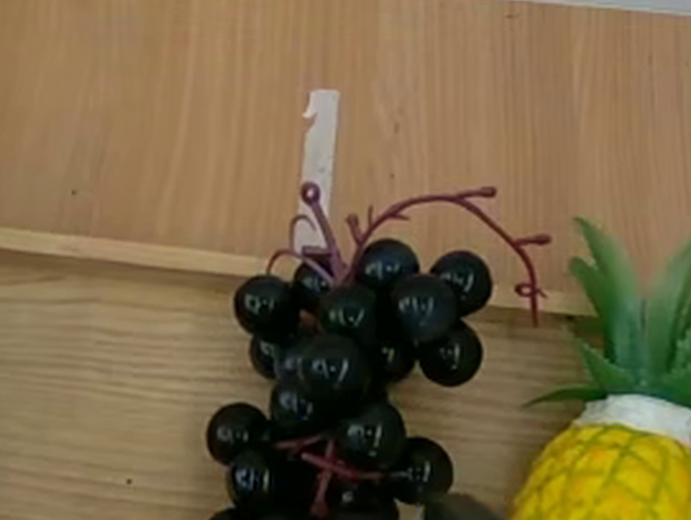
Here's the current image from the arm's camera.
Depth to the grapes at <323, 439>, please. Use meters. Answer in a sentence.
The range from the camera to the grapes at <323, 439> is 0.303 meters.

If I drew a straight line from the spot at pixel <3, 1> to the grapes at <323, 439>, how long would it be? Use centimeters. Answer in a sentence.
As the crow flies, the spot at pixel <3, 1> to the grapes at <323, 439> is 25.1 centimeters.

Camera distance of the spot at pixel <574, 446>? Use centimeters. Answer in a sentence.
The spot at pixel <574, 446> has a depth from the camera of 30.0 centimeters.

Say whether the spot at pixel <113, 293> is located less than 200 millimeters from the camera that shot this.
no

